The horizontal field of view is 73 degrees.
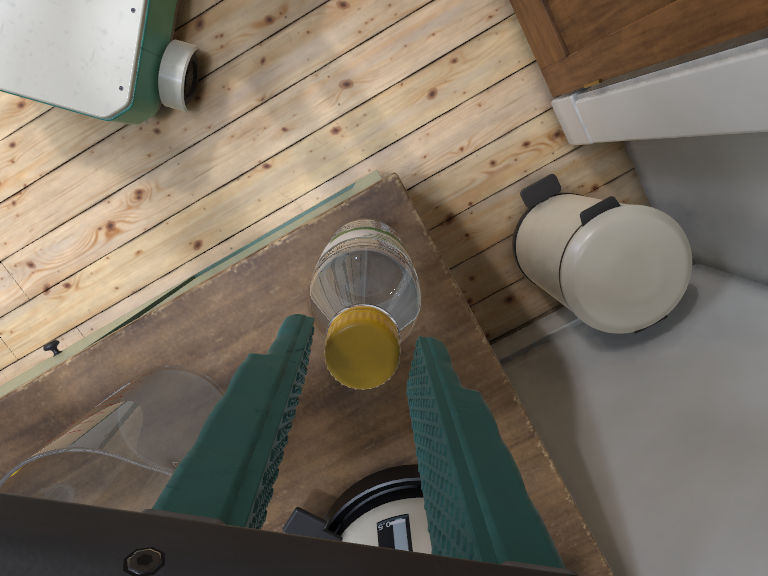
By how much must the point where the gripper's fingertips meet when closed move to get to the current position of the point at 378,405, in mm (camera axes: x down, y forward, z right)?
(75, 245, 4)

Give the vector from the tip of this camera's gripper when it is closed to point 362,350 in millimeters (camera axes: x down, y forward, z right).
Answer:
(-1, 2, 0)

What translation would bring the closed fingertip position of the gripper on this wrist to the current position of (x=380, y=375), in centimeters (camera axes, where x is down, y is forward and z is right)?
(0.9, 0.5, 0.7)

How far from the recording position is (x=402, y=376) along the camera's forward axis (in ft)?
1.460

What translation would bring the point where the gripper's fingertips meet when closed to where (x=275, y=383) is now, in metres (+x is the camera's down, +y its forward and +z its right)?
(-0.001, -0.067, -0.020)

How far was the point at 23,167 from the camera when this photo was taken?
125.7cm

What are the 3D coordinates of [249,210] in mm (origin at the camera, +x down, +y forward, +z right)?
(-193, 1296, -335)

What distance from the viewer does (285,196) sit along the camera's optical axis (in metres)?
1.290

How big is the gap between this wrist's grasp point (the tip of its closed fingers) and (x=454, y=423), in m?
0.074

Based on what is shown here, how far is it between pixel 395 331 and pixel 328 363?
0.101ft

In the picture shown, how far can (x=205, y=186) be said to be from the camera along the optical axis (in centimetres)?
127.9

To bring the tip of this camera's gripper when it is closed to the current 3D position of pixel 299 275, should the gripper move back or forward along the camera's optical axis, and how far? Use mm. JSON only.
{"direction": "forward", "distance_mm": 215}

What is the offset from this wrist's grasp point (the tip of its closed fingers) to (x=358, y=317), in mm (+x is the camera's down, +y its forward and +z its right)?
(-14, 2, -1)

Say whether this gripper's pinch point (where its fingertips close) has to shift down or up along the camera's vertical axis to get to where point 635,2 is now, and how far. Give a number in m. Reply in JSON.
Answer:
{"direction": "up", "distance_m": 0.455}

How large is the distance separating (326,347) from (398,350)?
2.9 cm

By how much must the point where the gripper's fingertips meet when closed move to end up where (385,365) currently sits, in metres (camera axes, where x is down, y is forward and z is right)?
(0.005, 0.004, 0.009)

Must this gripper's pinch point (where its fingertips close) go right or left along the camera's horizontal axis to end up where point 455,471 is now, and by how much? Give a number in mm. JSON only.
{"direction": "right", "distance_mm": 25}

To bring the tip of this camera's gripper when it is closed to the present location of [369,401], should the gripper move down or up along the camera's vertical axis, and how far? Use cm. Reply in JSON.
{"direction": "down", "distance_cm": 7.2}

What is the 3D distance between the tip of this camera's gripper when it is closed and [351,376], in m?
0.011

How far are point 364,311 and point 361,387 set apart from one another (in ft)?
0.102
